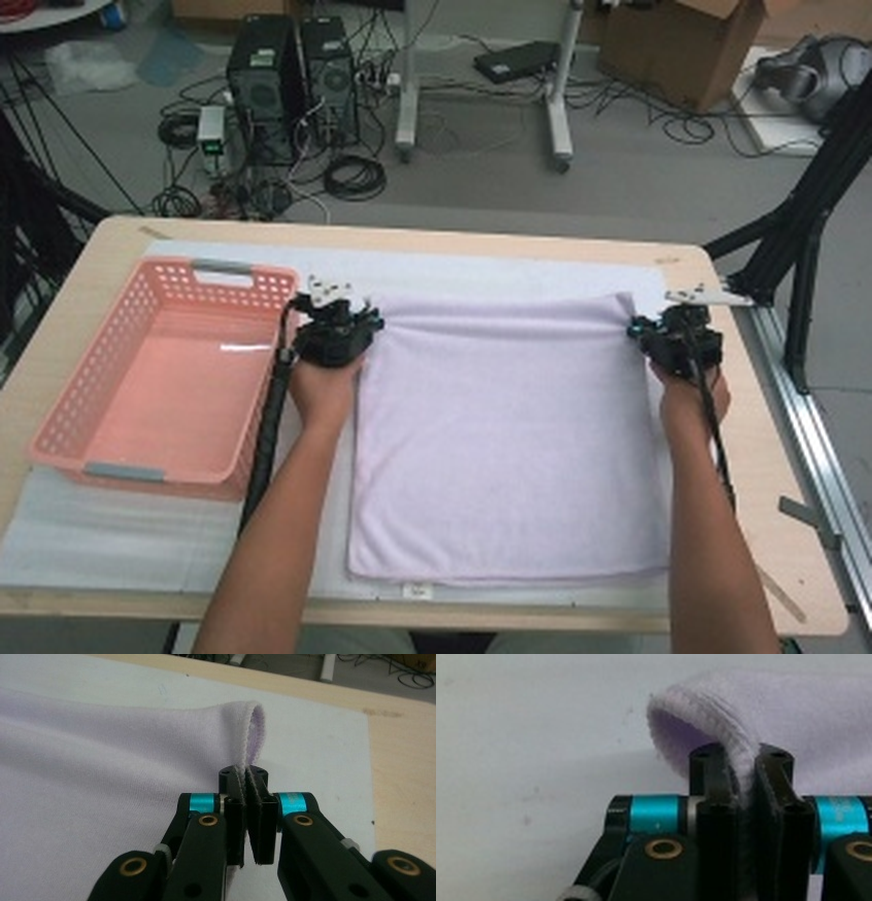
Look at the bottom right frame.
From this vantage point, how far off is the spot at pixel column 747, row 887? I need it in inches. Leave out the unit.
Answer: 3.5
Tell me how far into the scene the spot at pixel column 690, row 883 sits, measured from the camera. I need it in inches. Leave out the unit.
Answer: 2.5
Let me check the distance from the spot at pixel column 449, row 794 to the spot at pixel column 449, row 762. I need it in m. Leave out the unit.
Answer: 0.014
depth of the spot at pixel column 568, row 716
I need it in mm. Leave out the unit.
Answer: 173
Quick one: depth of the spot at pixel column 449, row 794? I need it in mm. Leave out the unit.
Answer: 144
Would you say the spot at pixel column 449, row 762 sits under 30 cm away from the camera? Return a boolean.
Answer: true
